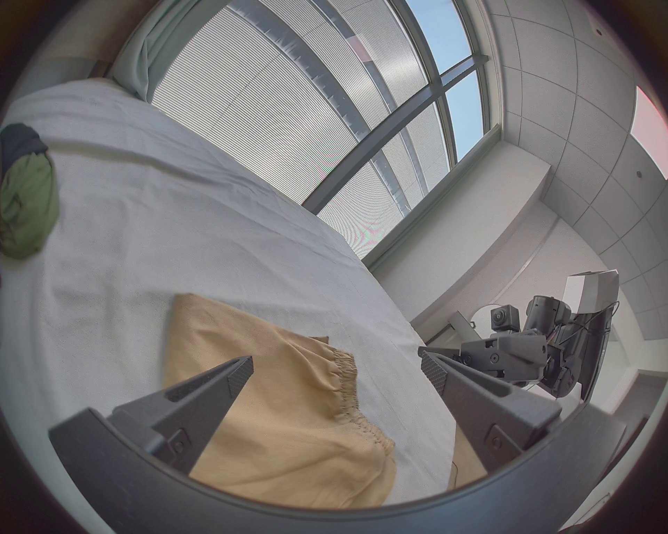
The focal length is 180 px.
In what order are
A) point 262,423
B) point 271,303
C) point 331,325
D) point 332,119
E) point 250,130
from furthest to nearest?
point 332,119
point 250,130
point 331,325
point 271,303
point 262,423

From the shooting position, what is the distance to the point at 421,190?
1843mm

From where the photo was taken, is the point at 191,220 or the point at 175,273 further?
the point at 191,220

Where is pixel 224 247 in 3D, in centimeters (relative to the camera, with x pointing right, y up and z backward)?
(-19.4, 3.6, -29.1)

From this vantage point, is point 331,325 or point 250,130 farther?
point 250,130

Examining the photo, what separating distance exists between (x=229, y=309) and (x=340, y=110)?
138.9cm

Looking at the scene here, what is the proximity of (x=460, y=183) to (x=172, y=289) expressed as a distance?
254.2cm

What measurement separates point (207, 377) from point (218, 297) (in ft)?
0.579

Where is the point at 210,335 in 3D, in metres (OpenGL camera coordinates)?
(-0.111, -0.062, -0.138)

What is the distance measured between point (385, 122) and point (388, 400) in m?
1.685

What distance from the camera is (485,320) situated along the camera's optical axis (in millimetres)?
1860

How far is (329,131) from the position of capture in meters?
1.081

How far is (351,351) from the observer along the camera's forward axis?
0.346 metres

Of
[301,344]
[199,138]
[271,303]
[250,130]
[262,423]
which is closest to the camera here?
[262,423]

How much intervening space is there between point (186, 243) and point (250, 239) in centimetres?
16.1

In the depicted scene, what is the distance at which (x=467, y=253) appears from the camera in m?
1.637

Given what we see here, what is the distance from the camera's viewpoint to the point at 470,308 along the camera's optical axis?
79.01 inches

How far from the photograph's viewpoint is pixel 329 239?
1.069 meters

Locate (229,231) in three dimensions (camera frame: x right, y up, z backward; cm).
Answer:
(-21.2, 7.2, -33.3)

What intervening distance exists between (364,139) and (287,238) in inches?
47.59

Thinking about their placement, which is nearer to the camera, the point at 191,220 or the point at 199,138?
the point at 191,220

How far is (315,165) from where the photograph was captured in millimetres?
1229

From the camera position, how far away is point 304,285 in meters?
0.416
